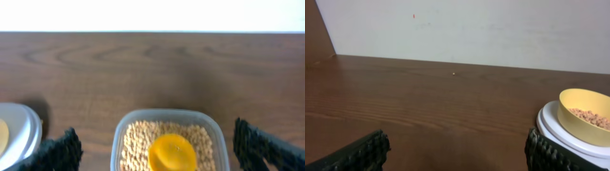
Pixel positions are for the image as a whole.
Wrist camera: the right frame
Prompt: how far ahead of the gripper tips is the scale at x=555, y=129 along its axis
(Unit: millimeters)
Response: 147mm

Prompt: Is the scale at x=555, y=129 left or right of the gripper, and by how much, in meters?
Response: right: 0.177m

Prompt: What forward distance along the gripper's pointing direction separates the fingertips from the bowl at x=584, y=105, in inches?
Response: 7.8in

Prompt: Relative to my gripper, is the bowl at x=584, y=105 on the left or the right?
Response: right

